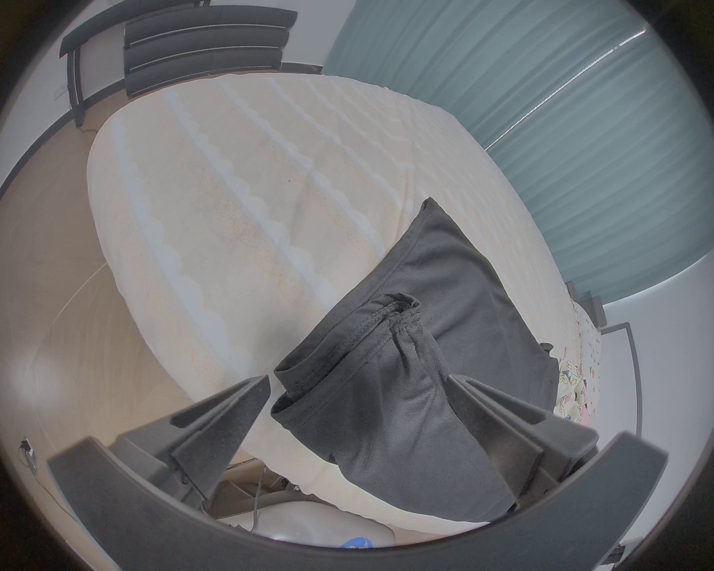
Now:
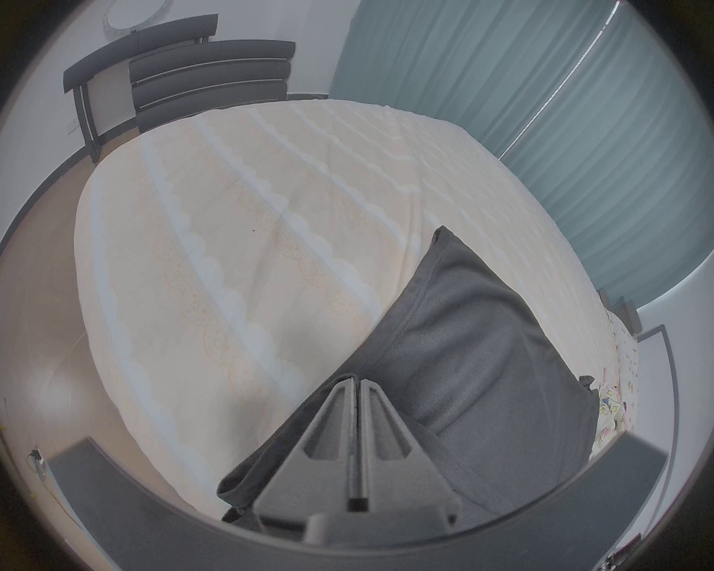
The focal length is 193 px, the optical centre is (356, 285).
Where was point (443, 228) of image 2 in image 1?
[430, 199]
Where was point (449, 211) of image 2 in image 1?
[435, 188]
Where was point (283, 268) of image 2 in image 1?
[315, 211]
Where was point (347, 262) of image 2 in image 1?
[361, 213]
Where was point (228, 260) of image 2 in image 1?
[271, 200]
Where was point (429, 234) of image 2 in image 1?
[419, 202]
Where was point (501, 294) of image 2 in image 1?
[472, 255]
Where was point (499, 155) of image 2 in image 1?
[487, 145]
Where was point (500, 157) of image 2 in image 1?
[487, 147]
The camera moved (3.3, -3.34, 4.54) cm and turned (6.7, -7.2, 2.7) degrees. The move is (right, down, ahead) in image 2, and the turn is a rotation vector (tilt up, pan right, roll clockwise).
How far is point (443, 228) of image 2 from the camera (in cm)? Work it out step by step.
Same point in image 1: (430, 199)
Lens distortion: too large to triangulate
Depth ≈ 19.9 cm
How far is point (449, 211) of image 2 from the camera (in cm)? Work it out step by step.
Same point in image 1: (435, 188)
Lens distortion: too large to triangulate
Depth ≈ 24.4 cm
